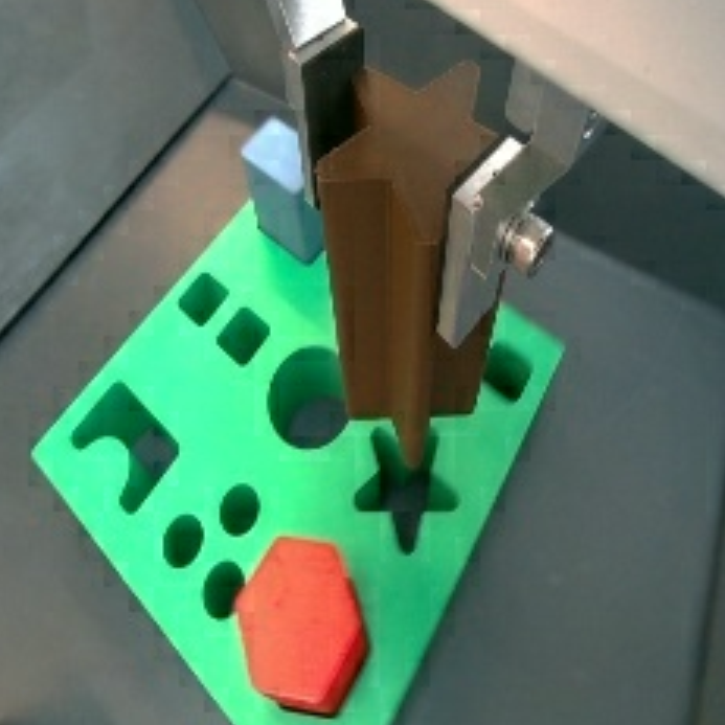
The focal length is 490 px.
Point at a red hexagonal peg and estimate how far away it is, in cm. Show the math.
Pixel: (299, 619)
Edge pixels: (242, 639), (359, 615)
Apparent size = sqrt((359 - 242)**2 + (639 - 615)**2) = 119 px
Real size ~ 4.7 cm
Distance = focal length * real size / apparent size = 490 * 4.7 / 119 = 19.4 cm
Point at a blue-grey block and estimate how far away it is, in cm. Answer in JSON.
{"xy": [271, 158], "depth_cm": 31.0}
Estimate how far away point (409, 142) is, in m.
0.134
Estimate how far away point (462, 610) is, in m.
0.288
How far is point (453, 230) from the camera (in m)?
0.112
